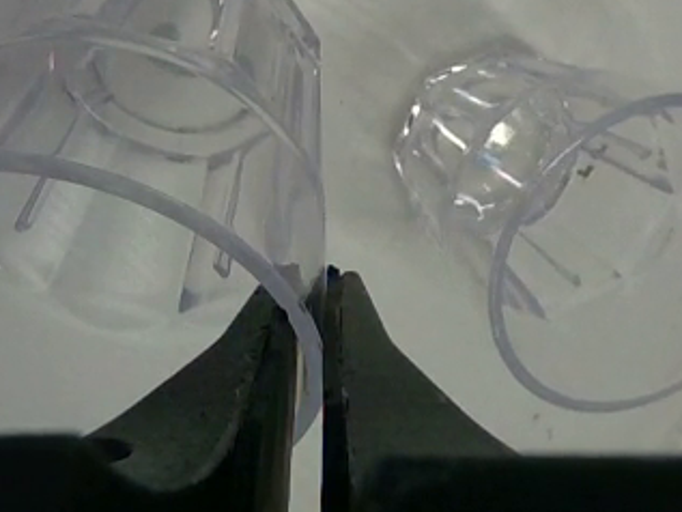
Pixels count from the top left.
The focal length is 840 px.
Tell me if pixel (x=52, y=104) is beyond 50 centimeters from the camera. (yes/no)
No.
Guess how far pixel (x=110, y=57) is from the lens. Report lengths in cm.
Looks like 19.9 centimeters.
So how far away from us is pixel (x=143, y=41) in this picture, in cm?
Its depth is about 19.4 centimeters.
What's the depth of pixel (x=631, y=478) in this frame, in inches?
The camera is 1.3 inches from pixel (x=631, y=478).
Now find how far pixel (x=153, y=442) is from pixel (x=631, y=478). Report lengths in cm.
Somewhere around 5.6 centimeters.
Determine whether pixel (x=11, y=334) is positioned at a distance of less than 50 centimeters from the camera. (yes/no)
Yes.
